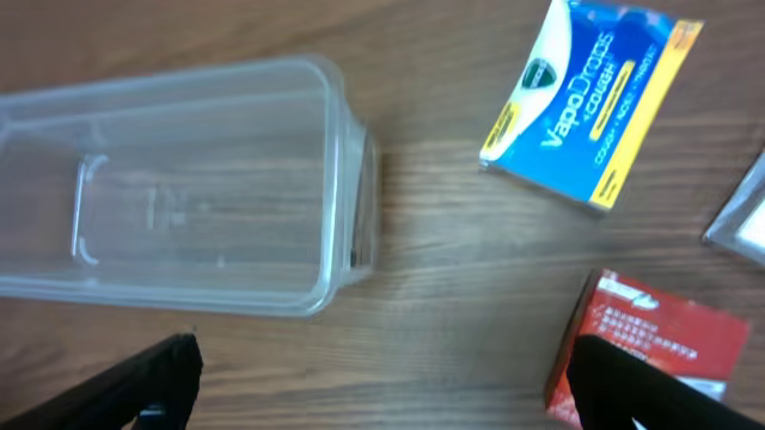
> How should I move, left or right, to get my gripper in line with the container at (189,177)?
For the container at (189,177), it's left.
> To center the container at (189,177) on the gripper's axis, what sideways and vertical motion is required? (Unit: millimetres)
You'd move 166mm left and 39mm down.
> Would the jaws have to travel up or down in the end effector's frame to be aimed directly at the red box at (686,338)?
It's down.
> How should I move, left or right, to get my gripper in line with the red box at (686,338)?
For the red box at (686,338), it's right.
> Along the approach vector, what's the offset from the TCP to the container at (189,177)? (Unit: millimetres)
244mm ahead.
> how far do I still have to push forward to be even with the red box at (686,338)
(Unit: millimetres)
Something like 83mm.
